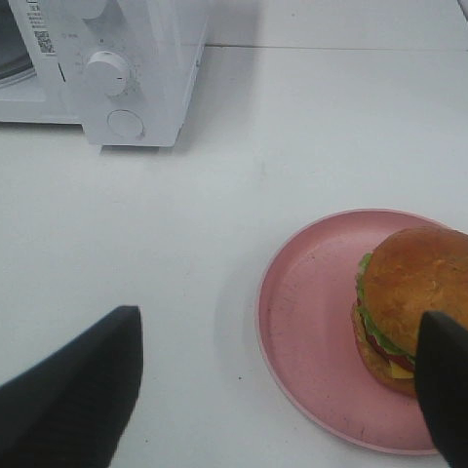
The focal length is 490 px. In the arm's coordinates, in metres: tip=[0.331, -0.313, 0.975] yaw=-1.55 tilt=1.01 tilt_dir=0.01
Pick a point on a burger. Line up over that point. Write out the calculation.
Burger: pixel (438, 296)
Where the gripper would land: below the image
Error right in the image ≈ 0.094 m
Error up in the image ≈ 0.085 m
Image right, in the arm's axes = (cos(yaw), sin(yaw)) = (cos(-1.55), sin(-1.55)) = (0.021, -1.000)
Image up, in the arm's axes = (-sin(yaw), cos(yaw)) = (1.000, 0.021)
Move = error right · image right + error up · image up = 0.094 · (0.021, -1.000) + 0.085 · (1.000, 0.021) = (0.087, -0.092) m
Target = tip + move = (0.331, -0.313) + (0.087, -0.092) = (0.418, -0.405) m
Distance to move = √(0.087² + (-0.092)²) = 0.127 m
Lined up to begin with (within 0.02 m)? 0.127 ≥ 0.02, so no
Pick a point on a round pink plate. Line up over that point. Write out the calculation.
Round pink plate: pixel (313, 322)
Where the gripper would land: below the image
Error right in the image ≈ 0.033 m
Error up in the image ≈ 0.119 m
Image right, in the arm's axes = (cos(yaw), sin(yaw)) = (cos(-1.55), sin(-1.55)) = (0.021, -1.000)
Image up, in the arm's axes = (-sin(yaw), cos(yaw)) = (1.000, 0.021)
Move = error right · image right + error up · image up = 0.033 · (0.021, -1.000) + 0.119 · (1.000, 0.021) = (0.120, -0.031) m
Target = tip + move = (0.331, -0.313) + (0.120, -0.031) = (0.451, -0.344) m
Distance to move = √(0.120² + (-0.031)²) = 0.124 m
Lined up to begin with (within 0.02 m)? 0.124 ≥ 0.02, so no
